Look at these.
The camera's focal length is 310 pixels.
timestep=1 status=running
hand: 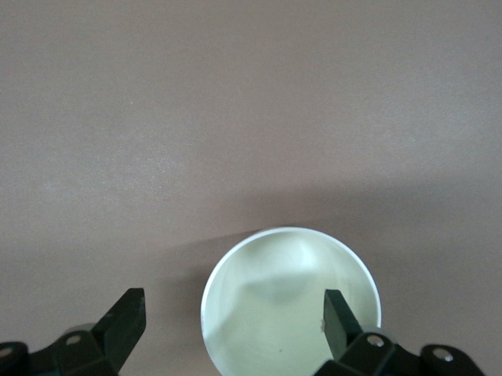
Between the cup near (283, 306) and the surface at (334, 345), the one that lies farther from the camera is the cup near (283, 306).
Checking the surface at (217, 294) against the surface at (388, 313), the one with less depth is the surface at (217, 294).
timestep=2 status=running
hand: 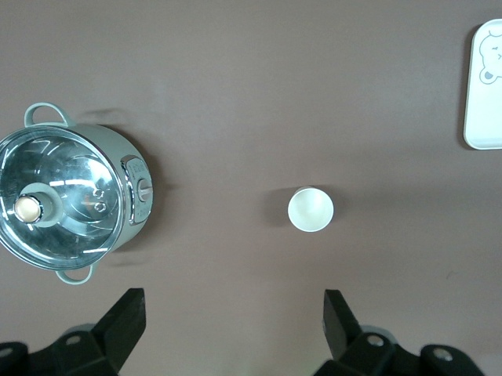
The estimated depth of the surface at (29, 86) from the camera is 23.2 inches.
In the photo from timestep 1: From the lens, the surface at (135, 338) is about 5.5 inches away.
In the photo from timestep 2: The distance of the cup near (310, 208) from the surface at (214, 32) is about 14.4 inches.
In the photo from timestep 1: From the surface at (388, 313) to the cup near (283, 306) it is 3.1 inches.
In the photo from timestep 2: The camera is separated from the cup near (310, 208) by 21.3 inches.
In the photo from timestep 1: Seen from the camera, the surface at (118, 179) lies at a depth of 8.2 inches.
